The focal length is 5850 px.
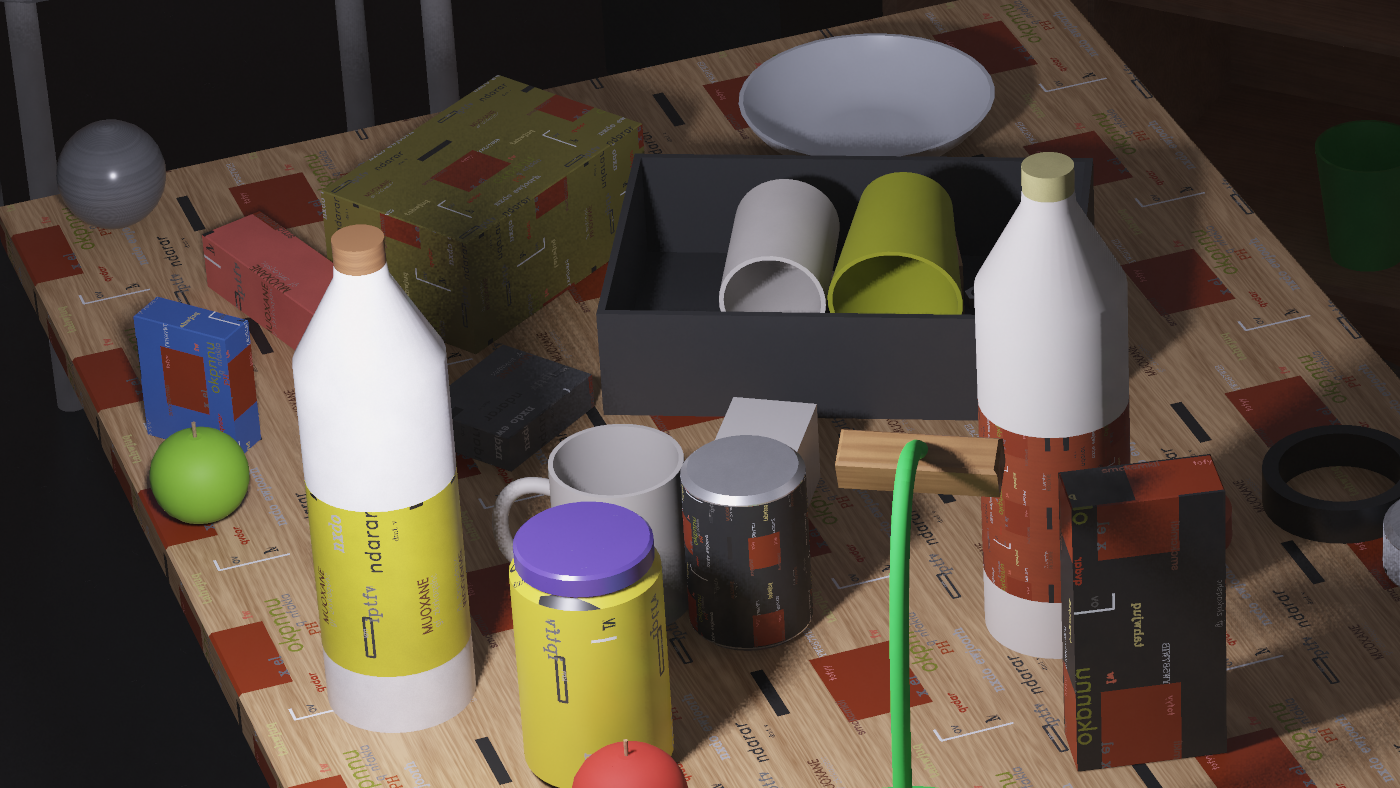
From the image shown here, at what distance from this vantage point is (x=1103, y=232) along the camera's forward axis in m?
3.859

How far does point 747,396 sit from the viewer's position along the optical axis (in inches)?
145.00

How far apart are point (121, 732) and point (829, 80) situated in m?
1.252

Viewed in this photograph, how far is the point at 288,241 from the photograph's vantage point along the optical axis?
150.56 inches

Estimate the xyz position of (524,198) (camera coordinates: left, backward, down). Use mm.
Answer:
(113, -3769, -126)

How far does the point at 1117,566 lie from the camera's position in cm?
328.1

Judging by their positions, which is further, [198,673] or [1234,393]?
[198,673]

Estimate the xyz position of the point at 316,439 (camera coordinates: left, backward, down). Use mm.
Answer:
(218, -3328, 26)

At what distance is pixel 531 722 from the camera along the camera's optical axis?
3.349 metres

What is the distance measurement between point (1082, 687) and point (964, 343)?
38.2cm

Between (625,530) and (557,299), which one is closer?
(625,530)

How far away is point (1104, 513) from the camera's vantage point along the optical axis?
326.1 centimetres

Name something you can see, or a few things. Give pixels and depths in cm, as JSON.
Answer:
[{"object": "can", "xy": [747, 542], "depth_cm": 342.7}, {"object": "bowl", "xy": [867, 97], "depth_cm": 401.7}]

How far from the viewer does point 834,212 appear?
3.772 m

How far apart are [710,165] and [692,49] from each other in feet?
5.878

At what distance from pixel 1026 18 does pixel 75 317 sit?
2.387ft

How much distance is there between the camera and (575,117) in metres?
3.855
